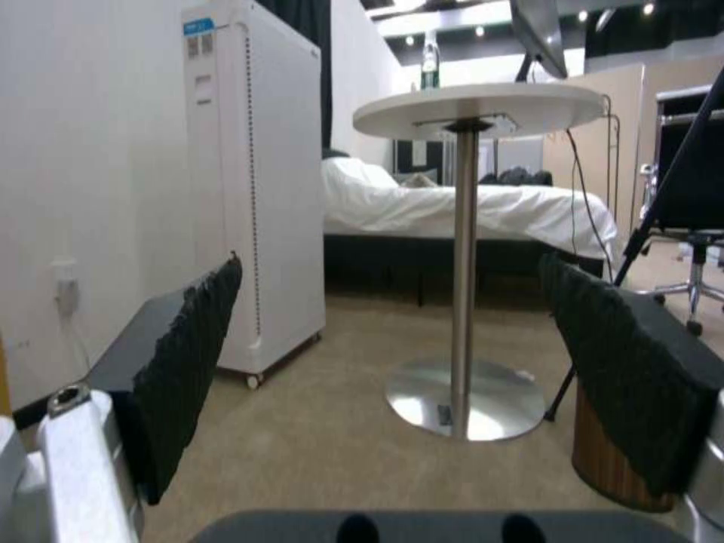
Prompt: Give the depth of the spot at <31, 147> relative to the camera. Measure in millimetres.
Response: 1087 millimetres

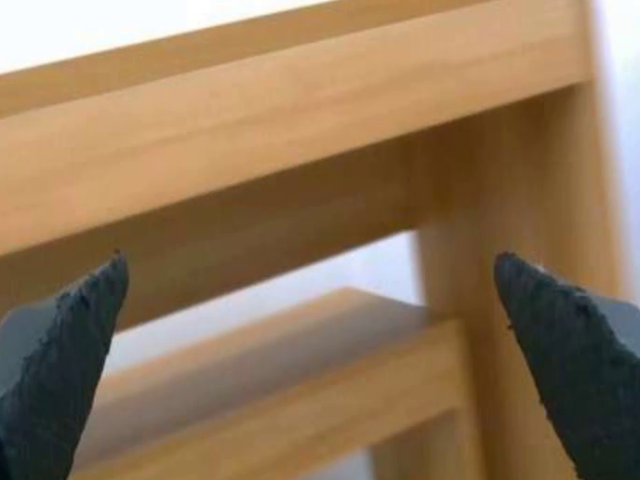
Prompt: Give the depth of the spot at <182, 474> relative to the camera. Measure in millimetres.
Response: 511 millimetres

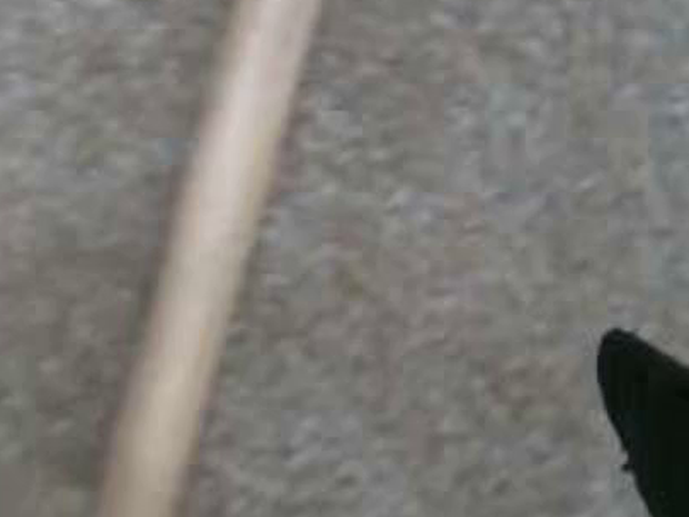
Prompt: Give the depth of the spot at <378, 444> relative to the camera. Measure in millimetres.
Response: 138 millimetres

